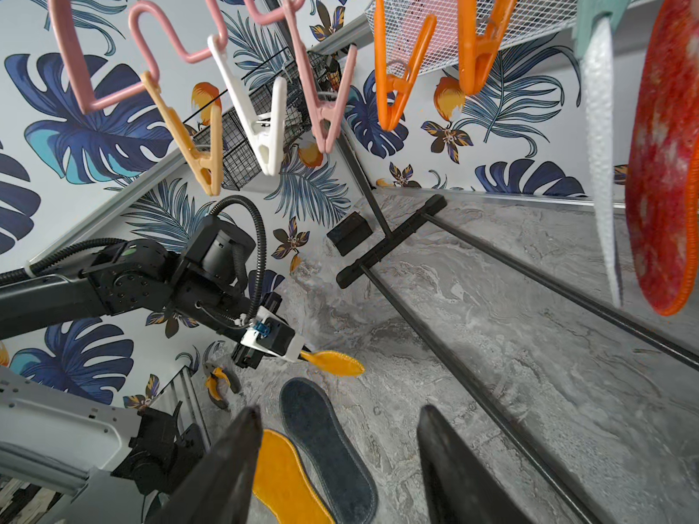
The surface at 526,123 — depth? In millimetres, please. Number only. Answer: 536
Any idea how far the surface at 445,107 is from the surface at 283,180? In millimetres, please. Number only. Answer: 457
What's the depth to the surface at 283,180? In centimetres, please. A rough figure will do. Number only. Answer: 84
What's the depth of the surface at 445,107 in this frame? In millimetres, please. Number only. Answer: 623
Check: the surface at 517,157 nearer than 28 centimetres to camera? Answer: Nope.
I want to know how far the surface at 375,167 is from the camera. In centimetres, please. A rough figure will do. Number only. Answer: 93
